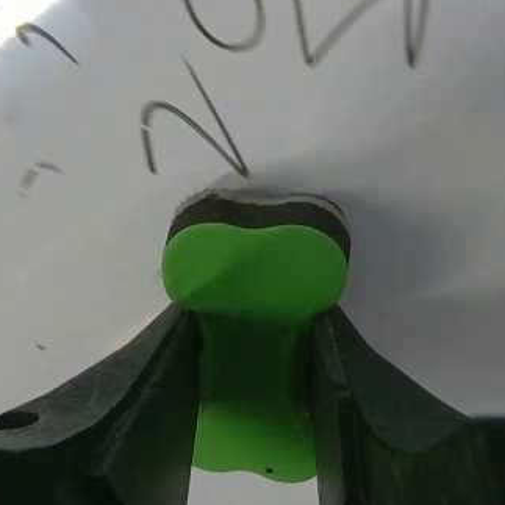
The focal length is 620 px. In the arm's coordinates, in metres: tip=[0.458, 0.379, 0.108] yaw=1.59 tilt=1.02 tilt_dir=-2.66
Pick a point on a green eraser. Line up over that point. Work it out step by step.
Green eraser: at (252, 275)
Where the gripper would land: (256, 310)
Gap right in the picture: about 0.018 m
Gap up in the picture: about 0.011 m
Picture right, in the arm's axes = (cos(yaw), sin(yaw)) = (cos(1.59), sin(1.59)) = (-0.019, 1.000)
Picture up, in the arm's axes = (-sin(yaw), cos(yaw)) = (-1.000, -0.019)
Move = gap right * picture right + gap up * picture up = 0.018 * (-0.019, 1.000) + 0.011 * (-1.000, -0.019) = (-0.011, 0.018) m
New position = tip + move = (0.458, 0.379) + (-0.011, 0.018) = (0.447, 0.397) m
Distance to move = sqrt((-0.011)^2 + 0.018^2) = 0.021 m
Lined up before moving (within 0.02 m)? 0.021 >= 0.02, so no
